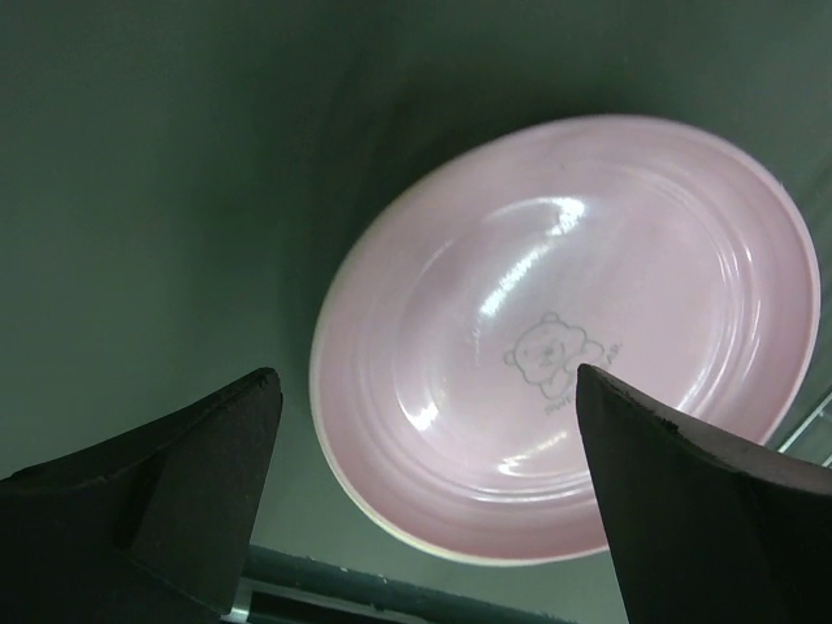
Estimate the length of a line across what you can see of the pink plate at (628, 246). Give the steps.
Real span ≈ 19.4 cm
Edge pixels: (338, 480), (779, 185)
Span in pixels = √((779 - 338)² + (480 - 185)²) = 531 px
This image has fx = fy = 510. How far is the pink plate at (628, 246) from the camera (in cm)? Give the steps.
Depth = focal length × real span / span in pixels = 510 × 19.4 / 531 = 18.6 cm
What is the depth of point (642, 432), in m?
0.100
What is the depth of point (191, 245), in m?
0.202
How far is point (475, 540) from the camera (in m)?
0.237
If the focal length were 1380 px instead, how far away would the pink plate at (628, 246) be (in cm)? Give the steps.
Depth = focal length × real span / span in pixels = 1380 × 19.4 / 531 = 50.4 cm
